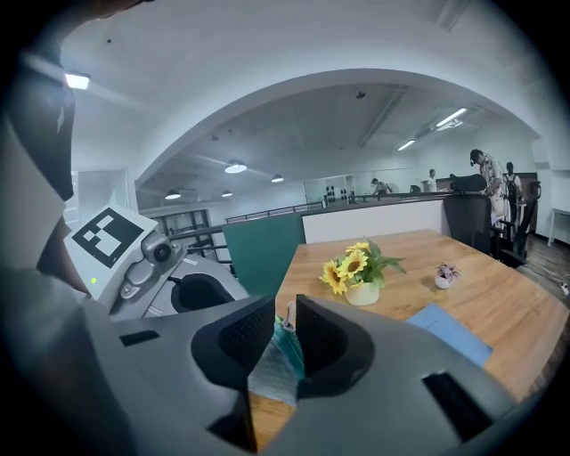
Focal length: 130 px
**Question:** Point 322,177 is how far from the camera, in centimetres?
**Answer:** About 457.9 centimetres.

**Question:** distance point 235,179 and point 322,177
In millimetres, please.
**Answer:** 3123 millimetres or so.

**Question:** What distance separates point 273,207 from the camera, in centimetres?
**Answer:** That's 494.0 centimetres.

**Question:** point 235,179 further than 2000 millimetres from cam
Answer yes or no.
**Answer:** Yes

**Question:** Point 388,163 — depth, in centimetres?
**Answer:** It's 397.2 centimetres away.

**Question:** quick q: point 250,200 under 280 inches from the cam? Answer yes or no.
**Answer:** Yes

